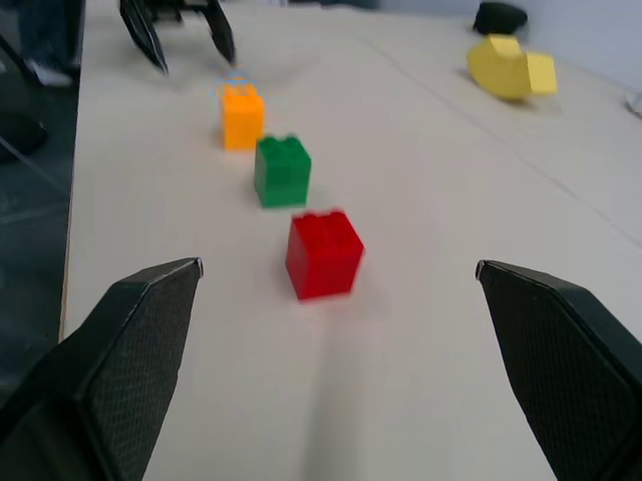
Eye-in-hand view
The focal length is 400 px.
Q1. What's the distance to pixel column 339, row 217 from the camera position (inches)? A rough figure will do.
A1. 8 in

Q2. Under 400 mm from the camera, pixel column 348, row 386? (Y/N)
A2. Y

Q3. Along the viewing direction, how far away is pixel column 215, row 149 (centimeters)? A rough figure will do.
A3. 31 cm

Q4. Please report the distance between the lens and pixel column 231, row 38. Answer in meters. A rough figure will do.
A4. 0.40 m

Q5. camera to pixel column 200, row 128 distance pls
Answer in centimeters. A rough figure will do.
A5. 33 cm

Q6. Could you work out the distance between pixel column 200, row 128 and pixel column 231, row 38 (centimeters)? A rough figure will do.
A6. 13 cm

